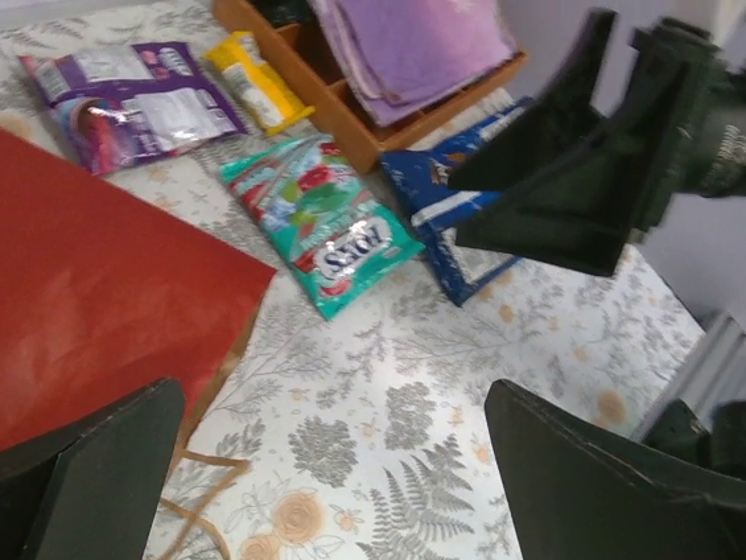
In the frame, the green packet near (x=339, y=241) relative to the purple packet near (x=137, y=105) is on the right.
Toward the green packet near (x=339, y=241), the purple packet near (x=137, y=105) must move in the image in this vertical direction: down.
